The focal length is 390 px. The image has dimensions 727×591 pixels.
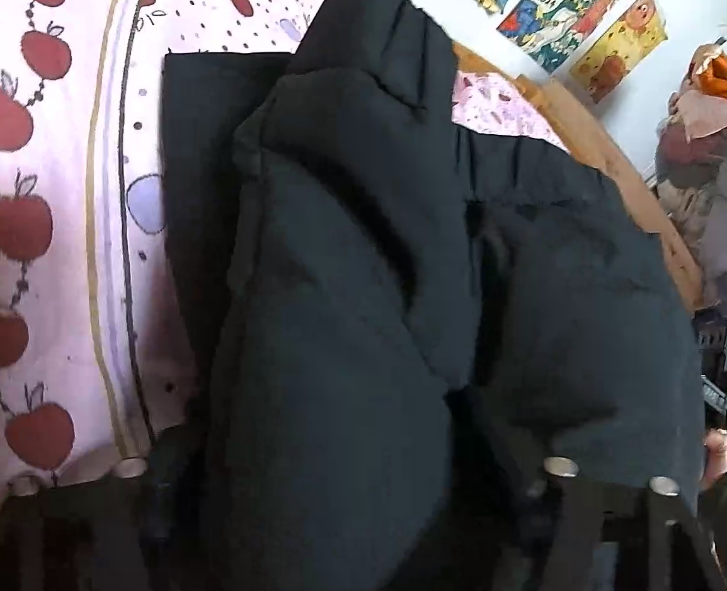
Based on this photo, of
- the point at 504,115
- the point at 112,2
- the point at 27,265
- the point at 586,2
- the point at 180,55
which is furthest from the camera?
the point at 586,2

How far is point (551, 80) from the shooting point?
0.730m

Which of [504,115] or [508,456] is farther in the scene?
[504,115]

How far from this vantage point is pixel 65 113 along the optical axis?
69 mm

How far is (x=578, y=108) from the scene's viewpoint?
2.279 ft

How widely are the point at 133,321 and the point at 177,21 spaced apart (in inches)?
4.69

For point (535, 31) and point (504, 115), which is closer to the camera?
point (504, 115)

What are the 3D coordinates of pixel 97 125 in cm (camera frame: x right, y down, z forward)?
(-7.1, -4.6, 7.9)

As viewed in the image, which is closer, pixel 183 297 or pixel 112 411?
pixel 112 411

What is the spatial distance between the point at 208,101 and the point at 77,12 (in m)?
0.059

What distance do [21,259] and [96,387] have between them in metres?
0.032

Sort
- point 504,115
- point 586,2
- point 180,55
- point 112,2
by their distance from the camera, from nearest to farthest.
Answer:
1. point 112,2
2. point 180,55
3. point 504,115
4. point 586,2

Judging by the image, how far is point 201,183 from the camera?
106 millimetres

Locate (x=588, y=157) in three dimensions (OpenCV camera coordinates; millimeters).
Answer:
(477, -286, 686)

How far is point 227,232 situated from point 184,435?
58 mm

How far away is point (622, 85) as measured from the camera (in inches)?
34.35

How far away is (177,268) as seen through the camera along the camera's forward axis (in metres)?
0.096

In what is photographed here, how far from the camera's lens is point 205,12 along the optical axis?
5.06 inches

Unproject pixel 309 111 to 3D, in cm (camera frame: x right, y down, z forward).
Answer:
(-1.4, -5.0, 9.7)

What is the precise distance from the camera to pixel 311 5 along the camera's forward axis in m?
0.223

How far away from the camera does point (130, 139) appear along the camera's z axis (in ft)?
0.295

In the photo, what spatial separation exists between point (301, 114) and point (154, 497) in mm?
99
